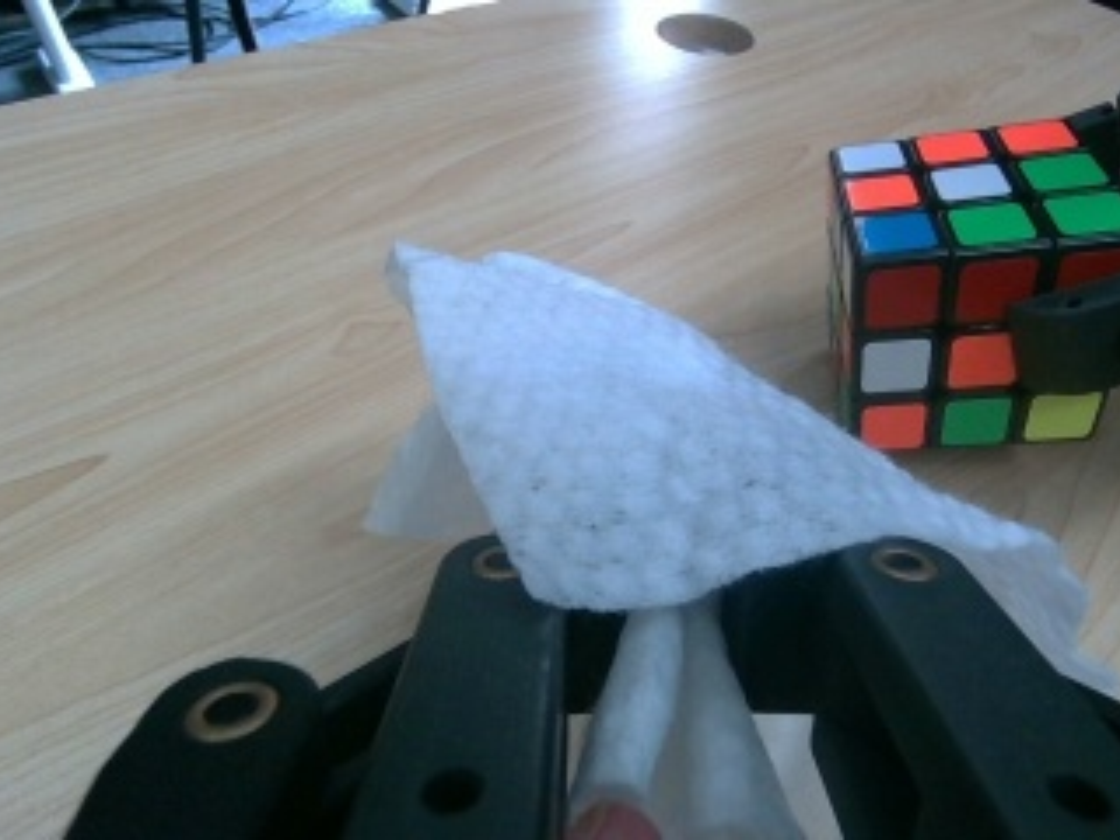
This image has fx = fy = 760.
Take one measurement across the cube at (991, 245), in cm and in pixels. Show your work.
Physical size ~ 7.5 cm
Opposite edges: (986, 129), (1001, 444)
Size in pixels = sqrt((1001 - 986)**2 + (444 - 129)**2) = 315 px
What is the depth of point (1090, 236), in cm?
14.5
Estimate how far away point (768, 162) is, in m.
0.30
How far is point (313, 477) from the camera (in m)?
0.19
